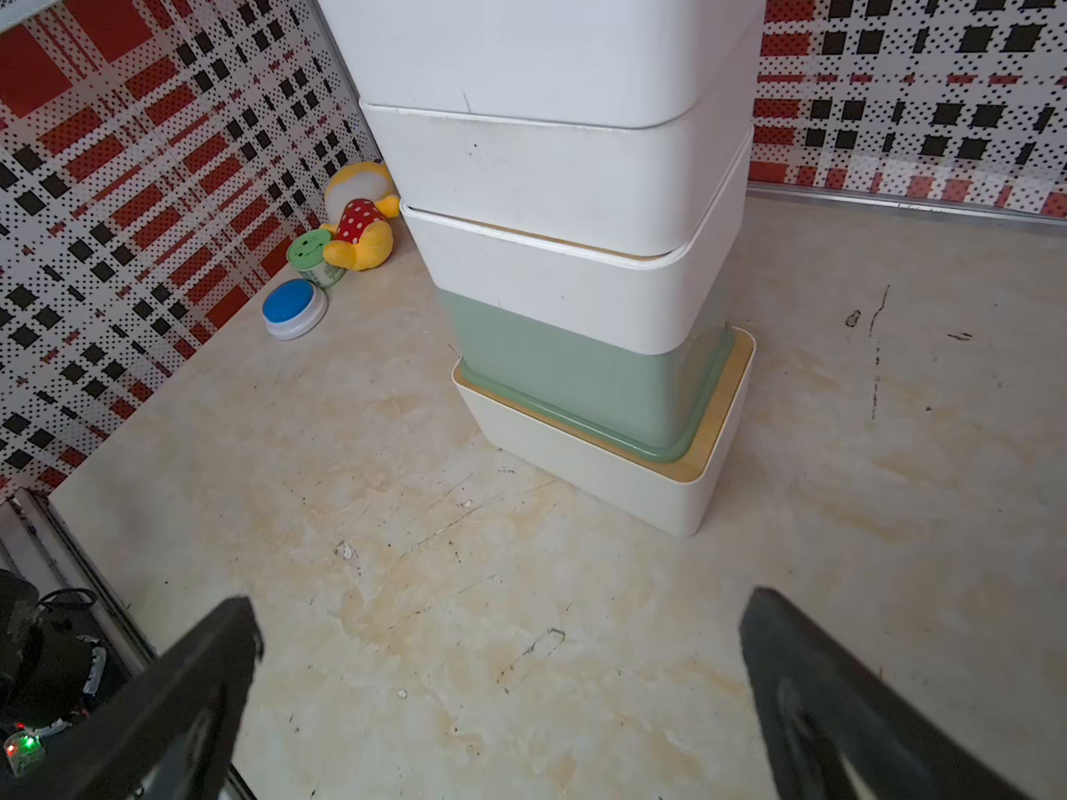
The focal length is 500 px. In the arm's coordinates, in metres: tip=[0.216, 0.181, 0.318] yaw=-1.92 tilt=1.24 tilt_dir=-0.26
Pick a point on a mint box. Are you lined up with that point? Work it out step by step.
Mint box: pixel (580, 378)
Spot straight below the gripper: (620, 795)
Gap right in the picture ≈ 0.018 m (measured in the arm's xy plane; from this camera angle, the point appears left of the landing spot)
Gap up in the picture ≈ 0.180 m
Picture right, in the arm's axes = (cos(yaw), sin(yaw)) = (cos(-1.92), sin(-1.92)) = (-0.342, -0.940)
Picture up, in the arm's axes = (-sin(yaw), cos(yaw)) = (0.940, -0.342)
Move = gap right · picture right + gap up · picture up = 0.018 · (-0.342, -0.940) + 0.180 · (0.940, -0.342) = (0.163, -0.078) m
New position = tip + move = (0.216, 0.181) + (0.163, -0.078) = (0.379, 0.103) m
Length of the move = √(0.163² + (-0.078)²) = 0.181 m
Lined up (within 0.02 m)? 0.181 ≥ 0.02, so no
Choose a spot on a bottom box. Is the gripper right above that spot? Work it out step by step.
Bottom box: pixel (603, 479)
Spot straight below the gripper: (620, 795)
Gap right in the picture ≈ 0.020 m (measured in the arm's xy plane; from this camera angle, the point appears left of the landing spot)
Gap up in the picture ≈ 0.170 m
Picture right, in the arm's axes = (cos(yaw), sin(yaw)) = (cos(-1.92), sin(-1.92)) = (-0.342, -0.940)
Picture up, in the arm's axes = (-sin(yaw), cos(yaw)) = (0.940, -0.342)
Move = gap right · picture right + gap up · picture up = 0.020 · (-0.342, -0.940) + 0.170 · (0.940, -0.342) = (0.153, -0.077) m
New position = tip + move = (0.216, 0.181) + (0.153, -0.077) = (0.369, 0.104) m
Length of the move = √(0.153² + (-0.077)²) = 0.171 m
Lined up (within 0.02 m)? 0.171 ≥ 0.02, so no
